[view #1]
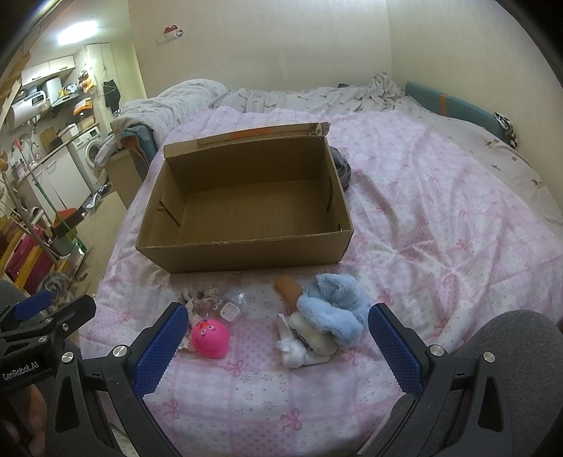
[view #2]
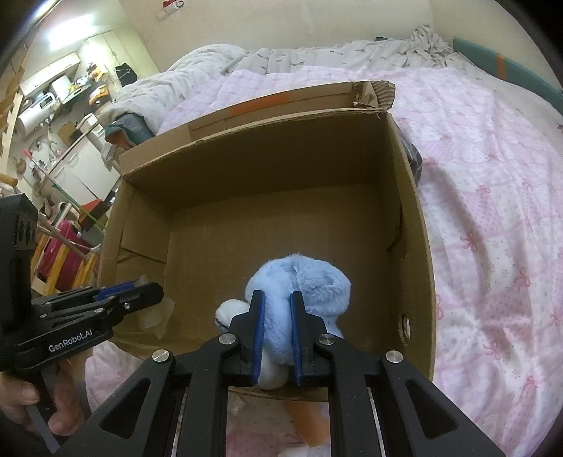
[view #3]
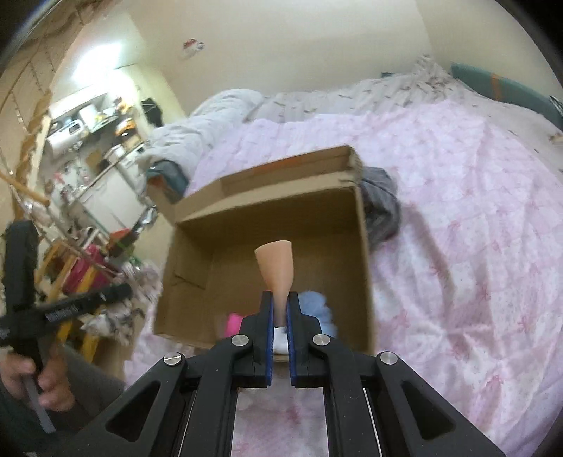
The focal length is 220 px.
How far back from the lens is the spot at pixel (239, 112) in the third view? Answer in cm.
95.8 cm.

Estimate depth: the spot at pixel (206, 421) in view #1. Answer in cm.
15.9 cm.

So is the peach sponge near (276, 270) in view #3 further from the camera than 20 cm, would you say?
No.

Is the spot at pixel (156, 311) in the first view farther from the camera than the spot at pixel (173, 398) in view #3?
Yes.

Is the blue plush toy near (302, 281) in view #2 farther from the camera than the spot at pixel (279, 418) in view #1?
No.

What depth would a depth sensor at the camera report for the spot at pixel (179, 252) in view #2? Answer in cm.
27.0 cm.

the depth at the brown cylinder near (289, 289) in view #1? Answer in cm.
26.5 cm.

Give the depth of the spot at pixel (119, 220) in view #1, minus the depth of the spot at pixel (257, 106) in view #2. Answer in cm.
112.5 cm.

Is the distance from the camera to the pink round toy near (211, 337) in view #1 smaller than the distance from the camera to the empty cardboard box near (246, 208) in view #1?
Yes.

